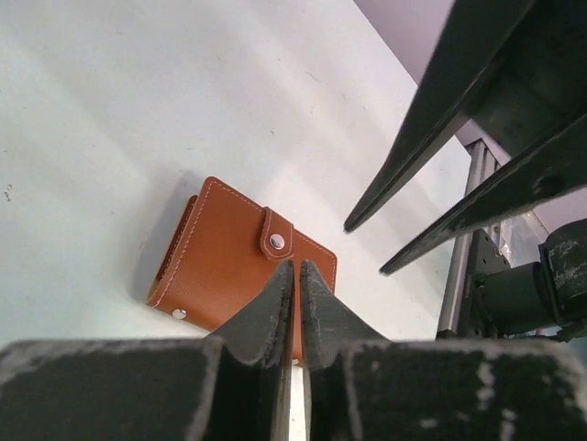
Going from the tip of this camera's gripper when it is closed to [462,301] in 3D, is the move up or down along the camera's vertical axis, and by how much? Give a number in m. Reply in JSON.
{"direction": "down", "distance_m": 0.061}

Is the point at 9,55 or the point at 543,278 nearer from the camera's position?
the point at 9,55

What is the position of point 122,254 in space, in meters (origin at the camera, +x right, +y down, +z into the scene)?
(-0.085, 0.017, 0.198)

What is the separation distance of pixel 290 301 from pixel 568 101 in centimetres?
10.8

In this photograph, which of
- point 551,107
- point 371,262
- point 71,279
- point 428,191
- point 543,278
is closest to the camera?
point 551,107

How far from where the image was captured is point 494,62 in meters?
0.118

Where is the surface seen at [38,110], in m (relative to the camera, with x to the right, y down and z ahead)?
(-0.127, -0.055, 0.198)

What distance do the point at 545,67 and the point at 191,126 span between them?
0.199 metres

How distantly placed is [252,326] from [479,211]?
0.096 metres

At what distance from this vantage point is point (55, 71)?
0.212 m

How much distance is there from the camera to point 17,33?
0.207m

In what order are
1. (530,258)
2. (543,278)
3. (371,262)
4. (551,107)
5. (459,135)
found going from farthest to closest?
(459,135) → (530,258) → (543,278) → (371,262) → (551,107)

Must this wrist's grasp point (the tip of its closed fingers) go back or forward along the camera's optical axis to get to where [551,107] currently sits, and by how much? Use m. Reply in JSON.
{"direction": "back", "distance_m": 0.020}

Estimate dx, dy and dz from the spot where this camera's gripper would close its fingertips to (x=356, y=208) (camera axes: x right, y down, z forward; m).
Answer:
(0.027, -0.024, 0.025)

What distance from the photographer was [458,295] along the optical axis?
38.2cm

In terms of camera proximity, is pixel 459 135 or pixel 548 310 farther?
pixel 459 135

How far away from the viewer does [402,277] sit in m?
0.342

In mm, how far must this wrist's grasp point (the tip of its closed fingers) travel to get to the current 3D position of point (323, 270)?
108

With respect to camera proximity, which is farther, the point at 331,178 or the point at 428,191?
the point at 428,191

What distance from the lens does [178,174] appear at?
0.777ft

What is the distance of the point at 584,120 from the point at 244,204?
0.167 m

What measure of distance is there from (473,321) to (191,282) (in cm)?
29.2

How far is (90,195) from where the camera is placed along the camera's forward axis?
19.9cm

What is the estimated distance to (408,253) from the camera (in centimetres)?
16.3

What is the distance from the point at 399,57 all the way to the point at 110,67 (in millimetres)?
459

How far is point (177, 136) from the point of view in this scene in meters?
0.246

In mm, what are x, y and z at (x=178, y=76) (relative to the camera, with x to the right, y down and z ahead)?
(-77, -97, 266)
